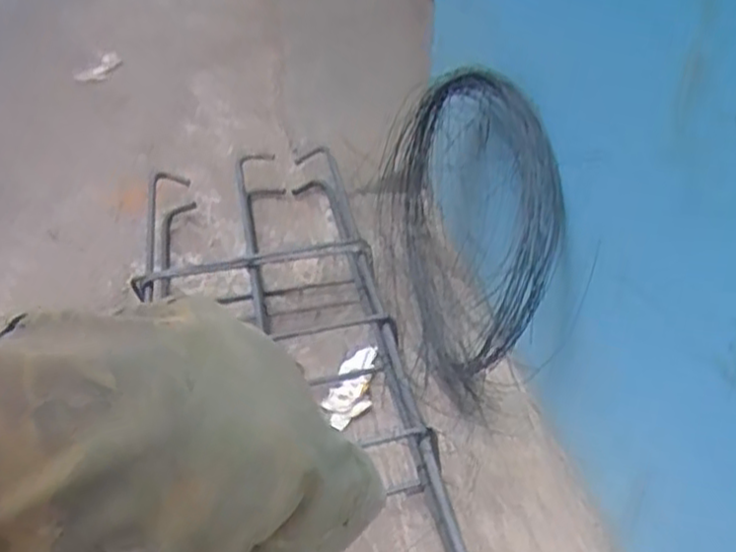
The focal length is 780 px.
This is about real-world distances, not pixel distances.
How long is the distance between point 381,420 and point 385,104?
345 mm

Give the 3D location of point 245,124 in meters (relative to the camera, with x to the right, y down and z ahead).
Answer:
(-0.178, -0.219, 1.128)

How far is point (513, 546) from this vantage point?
0.615 metres

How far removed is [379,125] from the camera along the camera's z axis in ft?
2.753

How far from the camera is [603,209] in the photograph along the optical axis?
697 mm

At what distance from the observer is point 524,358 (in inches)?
28.01

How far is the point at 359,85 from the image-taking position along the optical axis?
0.981 metres

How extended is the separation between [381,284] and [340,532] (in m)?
0.487

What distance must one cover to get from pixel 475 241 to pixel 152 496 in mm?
541

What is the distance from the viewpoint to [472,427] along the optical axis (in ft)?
2.288

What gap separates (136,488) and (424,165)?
55.0 cm

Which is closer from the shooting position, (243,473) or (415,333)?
(243,473)

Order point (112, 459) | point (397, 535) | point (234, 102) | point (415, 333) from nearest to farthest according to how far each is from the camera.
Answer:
point (112, 459)
point (397, 535)
point (415, 333)
point (234, 102)

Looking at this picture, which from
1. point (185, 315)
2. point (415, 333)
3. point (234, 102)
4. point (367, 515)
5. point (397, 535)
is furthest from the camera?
point (234, 102)

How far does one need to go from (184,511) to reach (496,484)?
1.334 ft

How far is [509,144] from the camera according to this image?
66.1 centimetres

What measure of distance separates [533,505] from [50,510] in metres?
0.447

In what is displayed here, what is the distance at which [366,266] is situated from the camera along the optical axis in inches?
31.55

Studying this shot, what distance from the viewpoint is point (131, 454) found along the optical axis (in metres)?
0.288

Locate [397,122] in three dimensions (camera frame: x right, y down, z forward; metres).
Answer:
(0.030, -0.158, 0.805)

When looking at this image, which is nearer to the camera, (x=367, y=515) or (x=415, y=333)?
(x=367, y=515)

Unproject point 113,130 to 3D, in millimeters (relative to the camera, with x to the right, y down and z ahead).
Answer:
(-402, -230, 1235)

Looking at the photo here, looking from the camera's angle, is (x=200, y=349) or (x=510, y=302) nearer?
(x=200, y=349)
